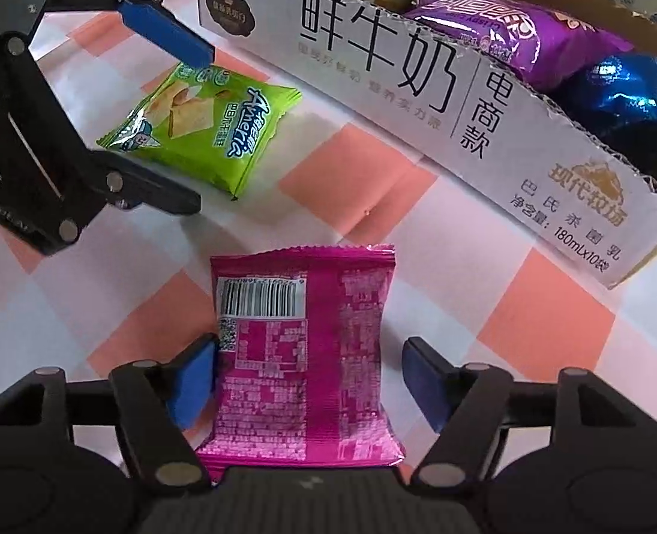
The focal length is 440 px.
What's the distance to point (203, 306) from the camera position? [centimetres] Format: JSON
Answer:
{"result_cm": 17.0}
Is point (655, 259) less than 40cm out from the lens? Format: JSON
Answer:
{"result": true}
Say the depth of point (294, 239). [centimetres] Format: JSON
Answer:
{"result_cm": 18.6}
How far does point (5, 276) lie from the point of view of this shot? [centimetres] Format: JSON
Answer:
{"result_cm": 17.1}
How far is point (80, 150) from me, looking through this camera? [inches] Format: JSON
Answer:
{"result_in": 5.0}
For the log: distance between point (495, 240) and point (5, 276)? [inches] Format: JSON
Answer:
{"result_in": 9.0}
